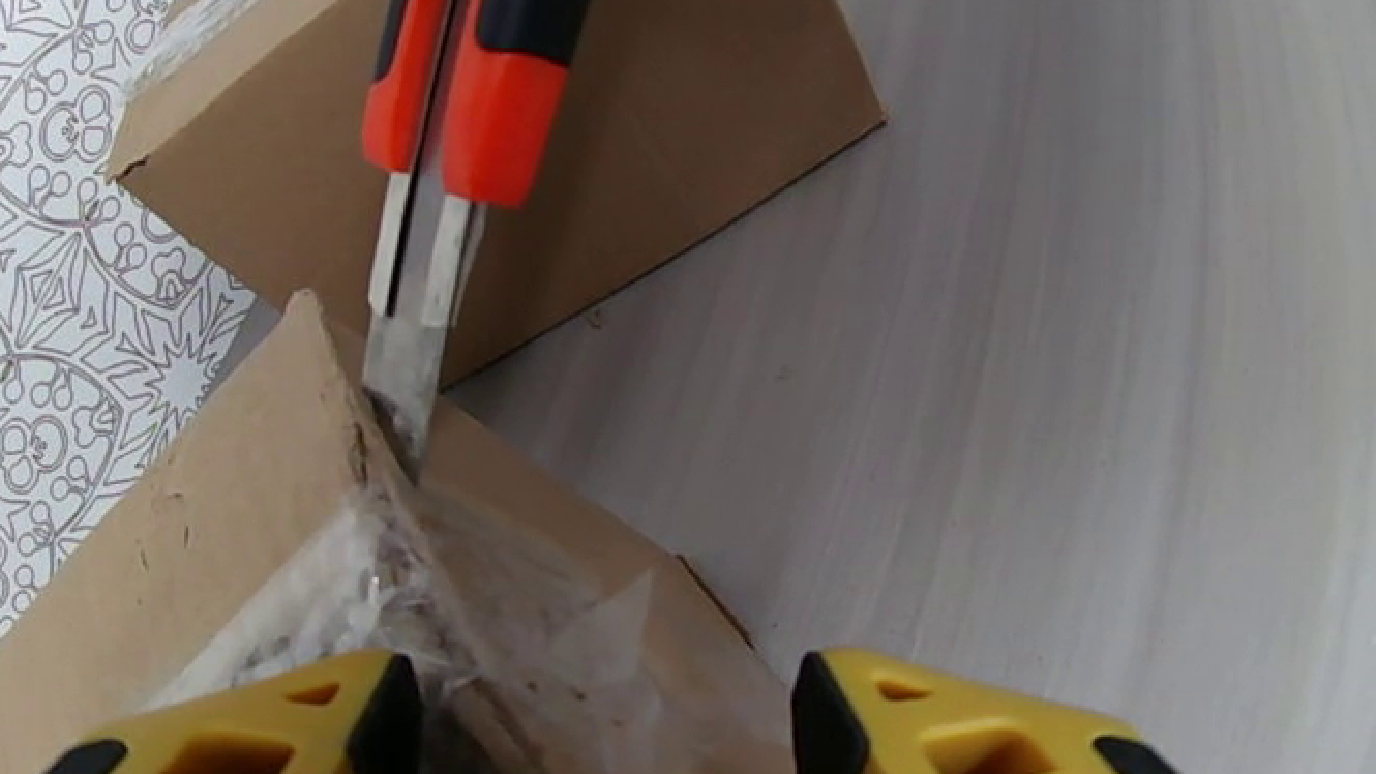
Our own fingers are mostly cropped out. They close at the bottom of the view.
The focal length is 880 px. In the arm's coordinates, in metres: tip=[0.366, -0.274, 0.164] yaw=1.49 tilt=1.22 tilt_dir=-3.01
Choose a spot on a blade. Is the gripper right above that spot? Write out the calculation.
Blade: at (431, 228)
Spot straight below the gripper: (890, 771)
Gap right in the image ≈ -0.016 m
Gap up in the image ≈ 0.060 m
Image right, in the arm's axes = (cos(yaw), sin(yaw)) = (cos(1.49), sin(1.49)) = (0.081, 0.997)
Image up, in the arm's axes = (-sin(yaw), cos(yaw)) = (-0.997, 0.081)
Move = gap right · image right + gap up · image up = -0.016 · (0.081, 0.997) + 0.060 · (-0.997, 0.081) = (-0.061, -0.011) m
Target = tip + move = (0.366, -0.274) + (-0.061, -0.011) = (0.305, -0.285) m
Distance to move = √((-0.061)² + (-0.011)²) = 0.062 m
Lined up (within 0.02 m)? 0.062 ≥ 0.02, so no
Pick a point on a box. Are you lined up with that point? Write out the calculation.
Box: at (716, 79)
Spot straight below the gripper: (890, 771)
Gap right in the image ≈ -0.007 m
Gap up in the image ≈ 0.205 m
Image right, in the arm's axes = (cos(yaw), sin(yaw)) = (cos(1.49), sin(1.49)) = (0.081, 0.997)
Image up, in the arm's axes = (-sin(yaw), cos(yaw)) = (-0.997, 0.081)
Move = gap right · image right + gap up · image up = -0.007 · (0.081, 0.997) + 0.205 · (-0.997, 0.081) = (-0.205, 0.010) m
Target = tip + move = (0.366, -0.274) + (-0.205, 0.010) = (0.161, -0.264) m
Distance to move = √((-0.205)² + 0.010²) = 0.205 m
Lined up (within 0.02 m)? 0.205 ≥ 0.02, so no
